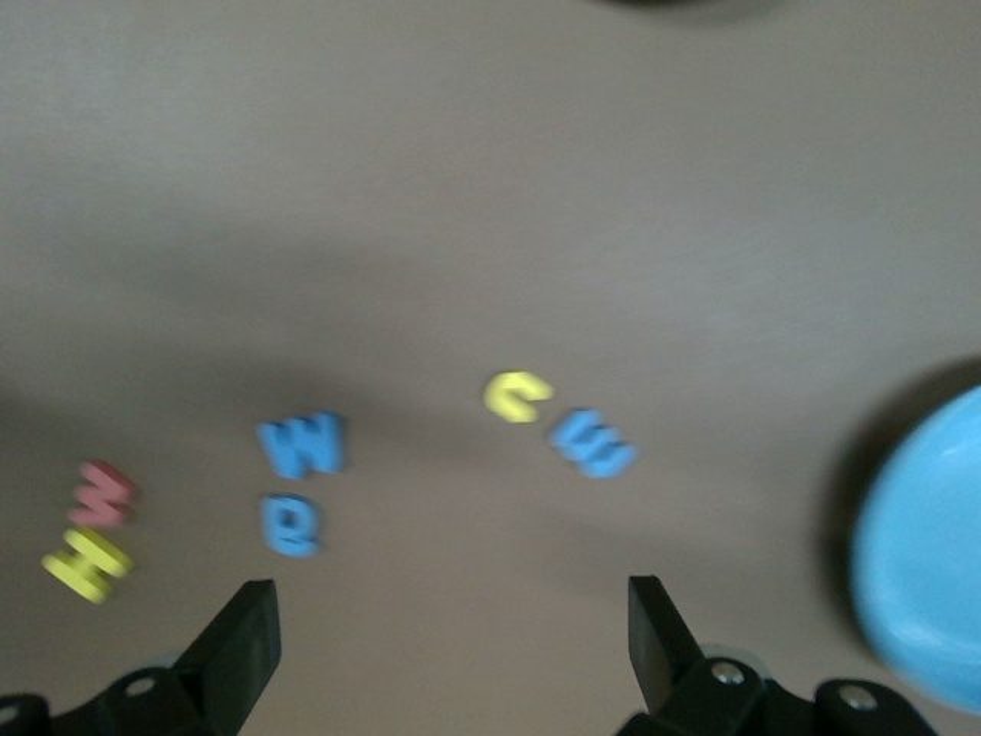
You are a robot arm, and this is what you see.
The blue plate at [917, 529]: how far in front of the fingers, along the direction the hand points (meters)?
About 0.152 meters, forward only.

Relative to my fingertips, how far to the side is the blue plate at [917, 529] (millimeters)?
Roughly 245 millimeters right for the blue plate at [917, 529].

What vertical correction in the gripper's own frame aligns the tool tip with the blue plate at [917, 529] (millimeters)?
The up/down offset of the blue plate at [917, 529] from the tool axis, in the tool frame, is 46 millimeters down.

